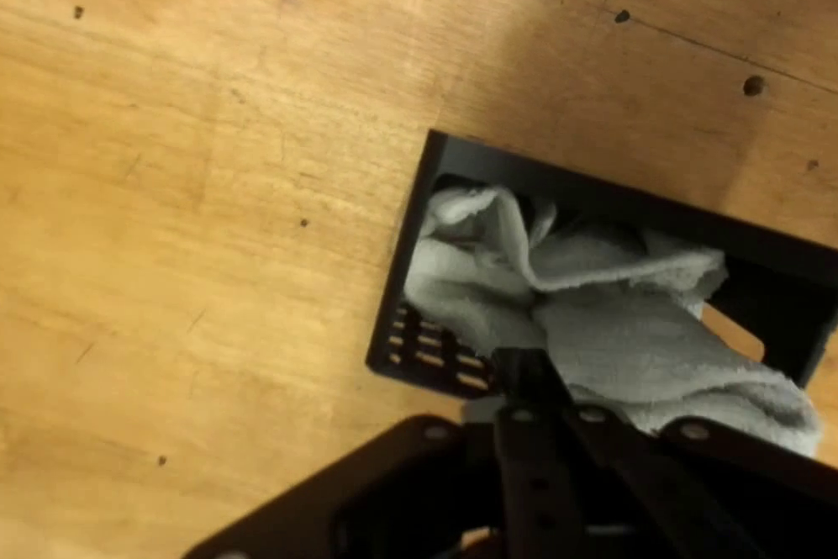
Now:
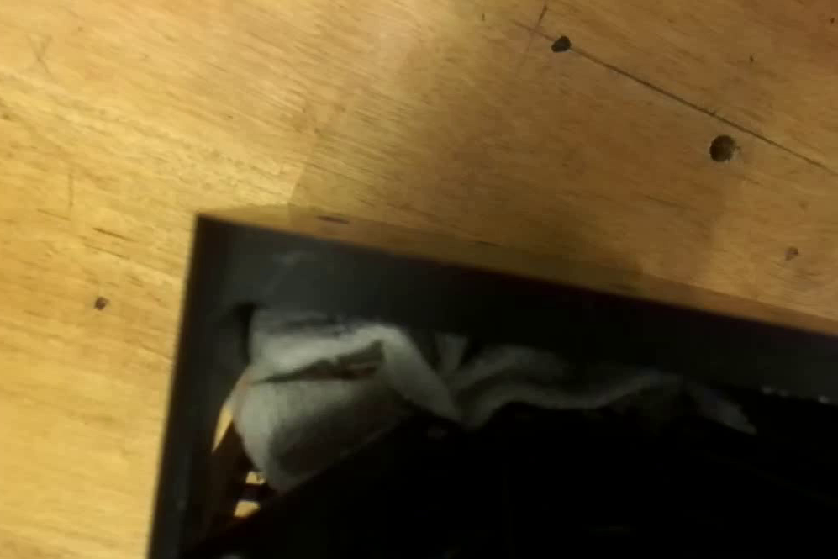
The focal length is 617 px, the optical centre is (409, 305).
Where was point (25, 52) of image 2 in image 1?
[252, 57]
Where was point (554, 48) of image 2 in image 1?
[616, 20]
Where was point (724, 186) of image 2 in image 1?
[755, 115]
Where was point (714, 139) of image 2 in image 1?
[747, 79]
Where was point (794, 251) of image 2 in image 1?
[814, 163]
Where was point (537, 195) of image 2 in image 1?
[604, 132]
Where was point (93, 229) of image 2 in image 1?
[298, 174]
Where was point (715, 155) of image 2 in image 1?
[748, 92]
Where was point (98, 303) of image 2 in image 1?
[303, 223]
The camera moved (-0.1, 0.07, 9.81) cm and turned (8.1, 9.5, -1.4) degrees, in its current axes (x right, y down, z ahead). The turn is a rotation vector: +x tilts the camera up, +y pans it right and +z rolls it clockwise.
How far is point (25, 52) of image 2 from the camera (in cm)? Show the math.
In image 1: (252, 57)
Lens distortion: small
With the camera's turn undone = (252, 57) rotated by (-8.1, -9.5, 1.4) degrees = (153, 138)
Shift in x = 153 − 25 = 128 px
Pixels from centre = 153 − 409 = -256 px
Depth = (focal length × move right − pixels from centre × move ahead) / shift = (617 × (-0.1) − (-256) × 9.81) / 128 = (-61.7 − (-2511.36)) / 128 = 2449.66 / 128 = 19.1 cm
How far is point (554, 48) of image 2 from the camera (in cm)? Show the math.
In image 1: (616, 20)
Lens distortion: small
With the camera's turn undone = (616, 20) rotated by (-8.1, -9.5, 1.4) degrees = (505, 132)
Shift in y = 132 − 48 = 84 px
Pixels from centre = 132 − 305 = -173 px
Depth = (focal length × move down − pixels from centre × move ahead) / shift = (617 × 0.07 − (-173) × 9.81) / 84 = (43.19 − (-1697.13)) / 84 = 1740.32 / 84 = 20.7 cm
